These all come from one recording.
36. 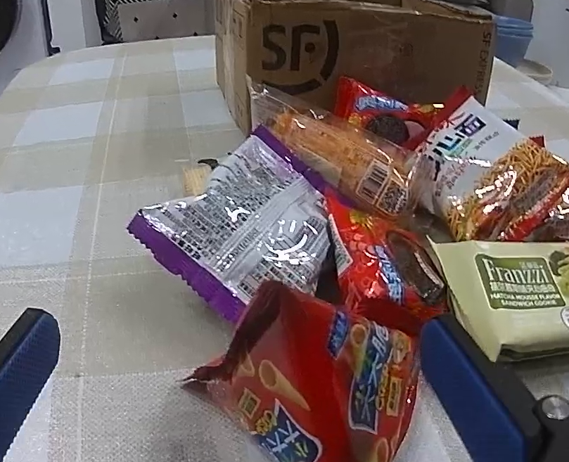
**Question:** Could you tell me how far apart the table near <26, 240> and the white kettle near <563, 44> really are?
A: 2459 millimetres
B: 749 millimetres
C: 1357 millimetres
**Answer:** C: 1357 millimetres

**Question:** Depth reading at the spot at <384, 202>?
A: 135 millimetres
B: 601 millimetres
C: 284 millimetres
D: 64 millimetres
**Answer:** C: 284 millimetres

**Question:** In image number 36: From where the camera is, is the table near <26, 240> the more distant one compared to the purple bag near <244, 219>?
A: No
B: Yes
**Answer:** B: Yes

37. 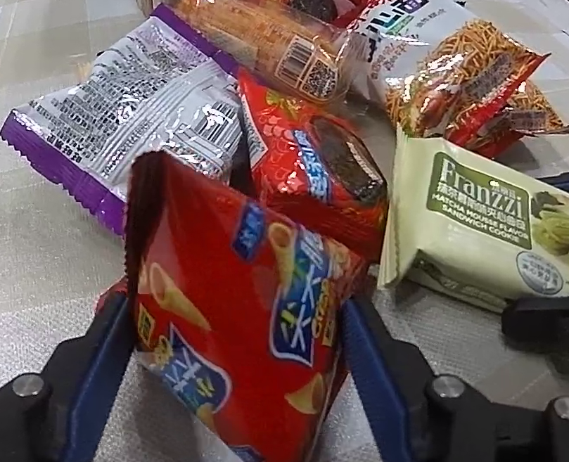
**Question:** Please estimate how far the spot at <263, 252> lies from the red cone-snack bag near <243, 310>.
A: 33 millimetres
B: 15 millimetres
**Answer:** B: 15 millimetres

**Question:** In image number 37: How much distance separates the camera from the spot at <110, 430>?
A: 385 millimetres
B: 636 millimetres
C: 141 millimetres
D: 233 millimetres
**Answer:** C: 141 millimetres

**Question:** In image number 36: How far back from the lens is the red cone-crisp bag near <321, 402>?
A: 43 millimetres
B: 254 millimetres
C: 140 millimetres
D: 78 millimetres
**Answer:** C: 140 millimetres

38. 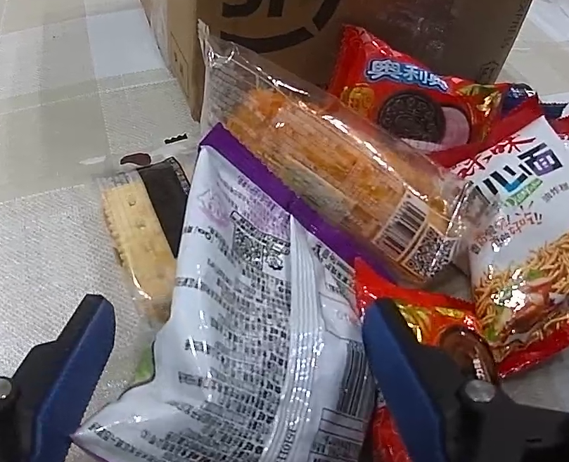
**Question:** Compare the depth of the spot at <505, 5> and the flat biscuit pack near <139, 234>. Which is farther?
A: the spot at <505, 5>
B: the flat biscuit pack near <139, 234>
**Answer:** A: the spot at <505, 5>

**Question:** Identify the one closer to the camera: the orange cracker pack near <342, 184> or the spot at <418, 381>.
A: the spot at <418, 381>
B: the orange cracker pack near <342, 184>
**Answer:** A: the spot at <418, 381>

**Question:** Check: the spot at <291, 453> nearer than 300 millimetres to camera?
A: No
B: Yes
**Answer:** B: Yes

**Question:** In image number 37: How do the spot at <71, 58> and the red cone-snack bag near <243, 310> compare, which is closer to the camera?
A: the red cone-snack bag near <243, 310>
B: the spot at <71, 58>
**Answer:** A: the red cone-snack bag near <243, 310>

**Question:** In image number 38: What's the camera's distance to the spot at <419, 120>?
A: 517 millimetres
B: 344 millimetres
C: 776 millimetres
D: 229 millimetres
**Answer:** D: 229 millimetres

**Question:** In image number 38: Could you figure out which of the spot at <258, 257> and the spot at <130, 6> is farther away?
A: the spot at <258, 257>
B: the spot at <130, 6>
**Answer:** B: the spot at <130, 6>

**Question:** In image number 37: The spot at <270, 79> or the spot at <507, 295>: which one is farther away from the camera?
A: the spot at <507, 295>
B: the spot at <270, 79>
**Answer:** B: the spot at <270, 79>

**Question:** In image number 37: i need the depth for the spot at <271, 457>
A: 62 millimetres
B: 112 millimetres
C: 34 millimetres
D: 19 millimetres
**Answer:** B: 112 millimetres

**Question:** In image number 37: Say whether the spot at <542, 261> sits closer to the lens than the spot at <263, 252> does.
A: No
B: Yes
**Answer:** A: No

